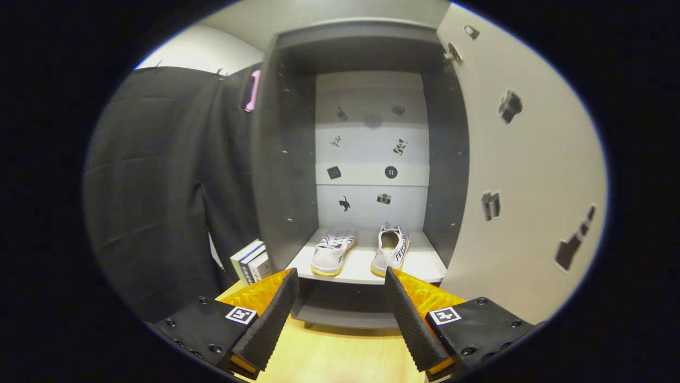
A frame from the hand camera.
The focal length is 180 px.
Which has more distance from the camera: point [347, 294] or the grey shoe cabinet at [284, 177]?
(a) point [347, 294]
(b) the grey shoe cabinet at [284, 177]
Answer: a
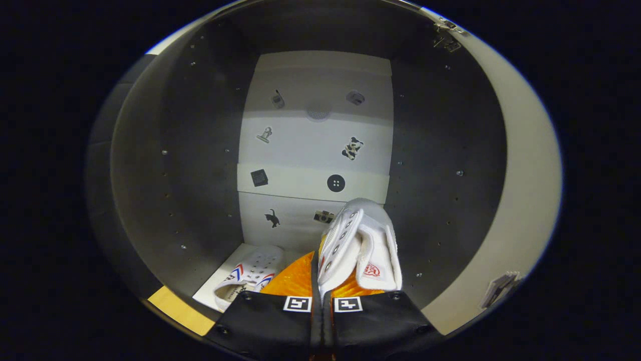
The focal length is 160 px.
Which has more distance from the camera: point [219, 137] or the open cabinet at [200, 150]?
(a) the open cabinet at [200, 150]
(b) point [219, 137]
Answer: b
